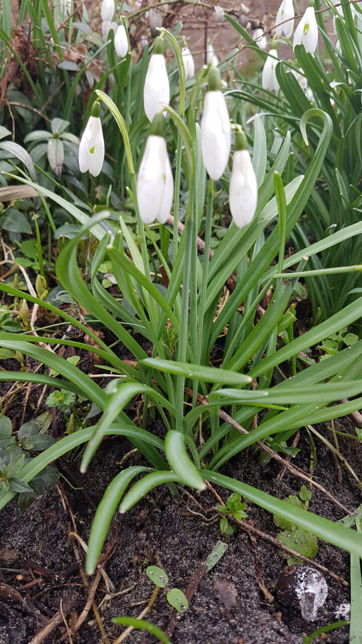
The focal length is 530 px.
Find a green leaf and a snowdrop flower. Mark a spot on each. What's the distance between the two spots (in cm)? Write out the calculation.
Green leaf: pixel (107, 514), depth ≈ 14.4 cm
Snowdrop flower: pixel (215, 129), depth ≈ 13.1 cm
Offset across the image ≈ 10.4 cm
Depth offset = 14.4 - 13.1 = 1.3 cm
Distance = sqrt(offset across the image^2 + depth offset^2) = sqrt(10.4^2 + 1.3^2) = 10.5 cm
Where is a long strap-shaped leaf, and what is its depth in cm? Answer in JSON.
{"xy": [86, 296], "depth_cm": 16.5}
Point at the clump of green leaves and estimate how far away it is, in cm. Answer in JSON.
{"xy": [297, 533], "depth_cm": 19.2}
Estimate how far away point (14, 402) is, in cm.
24.4
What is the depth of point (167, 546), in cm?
19.0
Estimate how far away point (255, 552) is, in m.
0.188
